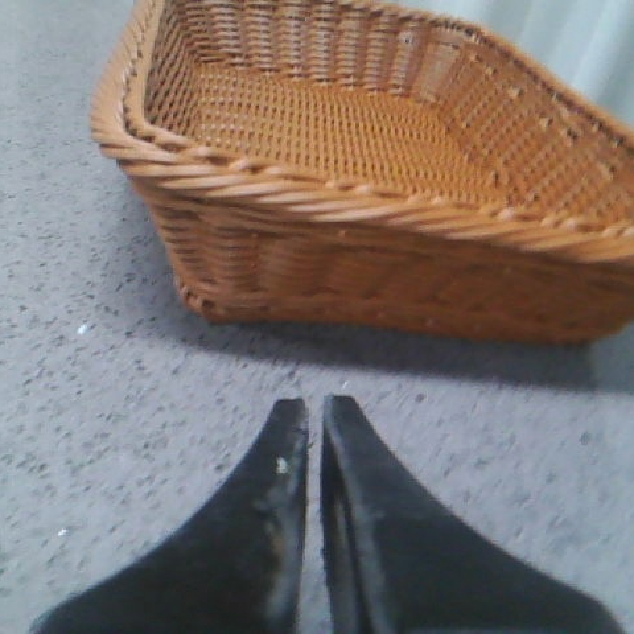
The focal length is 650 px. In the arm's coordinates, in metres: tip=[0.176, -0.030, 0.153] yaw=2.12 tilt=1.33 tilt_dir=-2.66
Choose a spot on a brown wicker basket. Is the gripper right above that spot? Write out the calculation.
Brown wicker basket: at (419, 252)
Spot straight below the gripper: (252, 614)
Error right in the image ≈ 0.032 m
Error up in the image ≈ 0.087 m
Image right, in the arm's axes = (cos(yaw), sin(yaw)) = (cos(2.12), sin(2.12)) = (-0.522, 0.853)
Image up, in the arm's axes = (-sin(yaw), cos(yaw)) = (-0.853, -0.522)
Move = error right * image right + error up * image up = 0.032 * (-0.522, 0.853) + 0.087 * (-0.853, -0.522) = (-0.091, -0.018) m
New position = tip + move = (0.176, -0.030) + (-0.091, -0.018) = (0.085, -0.048) m
Length of the move = sqrt((-0.091)^2 + (-0.018)^2) = 0.093 m
Lined up (within 0.02 m)? 0.093 >= 0.02, so no
